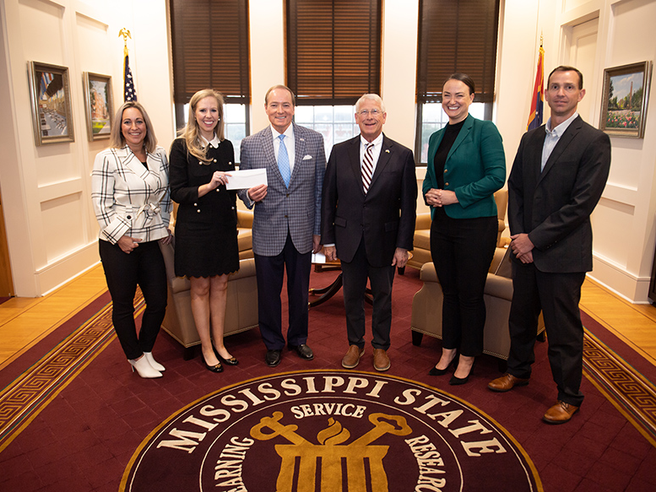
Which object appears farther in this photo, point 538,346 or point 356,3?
point 356,3

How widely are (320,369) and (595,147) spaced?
2174mm

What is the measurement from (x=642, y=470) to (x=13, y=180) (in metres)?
5.52

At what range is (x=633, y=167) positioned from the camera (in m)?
5.05

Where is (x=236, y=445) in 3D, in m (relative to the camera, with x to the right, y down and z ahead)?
(-0.48, 1.05, 2.69)

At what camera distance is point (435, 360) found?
12.0 feet

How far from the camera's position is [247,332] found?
167 inches

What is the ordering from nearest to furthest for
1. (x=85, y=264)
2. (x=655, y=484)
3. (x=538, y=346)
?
(x=655, y=484) → (x=538, y=346) → (x=85, y=264)

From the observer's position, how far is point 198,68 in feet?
23.9

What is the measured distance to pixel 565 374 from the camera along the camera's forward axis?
9.46 ft

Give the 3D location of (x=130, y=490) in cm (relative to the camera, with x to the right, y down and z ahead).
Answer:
(-91, 113, 236)

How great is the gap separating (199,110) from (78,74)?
3.73m

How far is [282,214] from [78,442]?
1.76 m

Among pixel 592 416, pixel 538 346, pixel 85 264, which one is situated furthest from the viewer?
pixel 85 264

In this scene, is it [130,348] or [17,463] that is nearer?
[17,463]

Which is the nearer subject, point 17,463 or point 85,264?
point 17,463

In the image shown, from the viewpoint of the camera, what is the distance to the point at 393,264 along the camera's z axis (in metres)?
3.36

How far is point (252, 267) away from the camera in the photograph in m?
3.87

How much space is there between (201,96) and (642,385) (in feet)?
11.1

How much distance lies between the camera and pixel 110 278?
10.5ft

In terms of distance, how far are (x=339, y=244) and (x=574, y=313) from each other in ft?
4.76

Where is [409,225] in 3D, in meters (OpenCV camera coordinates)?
(0.52, -0.13, 3.30)

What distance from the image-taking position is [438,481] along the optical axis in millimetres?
2408
